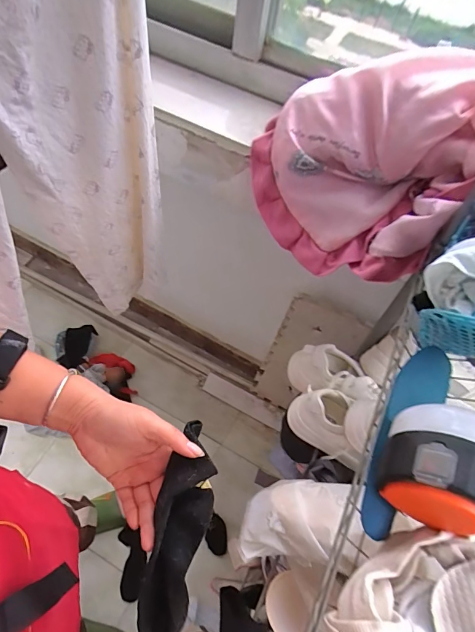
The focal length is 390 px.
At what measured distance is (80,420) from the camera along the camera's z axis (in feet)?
1.121

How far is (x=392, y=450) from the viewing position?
382 millimetres

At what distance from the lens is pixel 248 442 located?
1.339m

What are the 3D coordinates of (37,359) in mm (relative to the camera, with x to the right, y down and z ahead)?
(-190, 43, 348)

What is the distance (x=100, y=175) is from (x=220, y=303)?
0.814 meters

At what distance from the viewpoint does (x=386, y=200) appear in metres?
0.581

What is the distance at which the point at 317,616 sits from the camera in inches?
12.06

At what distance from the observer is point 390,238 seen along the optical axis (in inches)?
21.71

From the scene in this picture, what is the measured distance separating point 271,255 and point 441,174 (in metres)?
0.585

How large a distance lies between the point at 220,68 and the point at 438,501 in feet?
2.221

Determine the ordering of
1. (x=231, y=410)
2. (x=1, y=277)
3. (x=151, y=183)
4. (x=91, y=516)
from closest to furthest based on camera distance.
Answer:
(x=1, y=277) → (x=151, y=183) → (x=91, y=516) → (x=231, y=410)

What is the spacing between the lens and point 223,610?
1.988ft

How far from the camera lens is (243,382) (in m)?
1.390

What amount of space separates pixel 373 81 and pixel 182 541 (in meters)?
0.570

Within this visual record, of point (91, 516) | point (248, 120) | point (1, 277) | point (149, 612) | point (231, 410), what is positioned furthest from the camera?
point (231, 410)

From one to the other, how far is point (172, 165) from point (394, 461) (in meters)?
0.616

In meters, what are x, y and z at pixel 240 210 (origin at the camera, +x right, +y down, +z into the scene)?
(0.001, -0.191, 0.767)

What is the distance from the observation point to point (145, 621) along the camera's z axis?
0.302 metres

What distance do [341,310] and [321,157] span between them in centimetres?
43.2

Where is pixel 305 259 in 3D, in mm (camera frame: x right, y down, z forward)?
(102, -81, 627)

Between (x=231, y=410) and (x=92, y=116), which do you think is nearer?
(x=92, y=116)

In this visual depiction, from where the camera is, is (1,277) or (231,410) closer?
(1,277)

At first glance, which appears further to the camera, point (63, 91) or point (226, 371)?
point (226, 371)
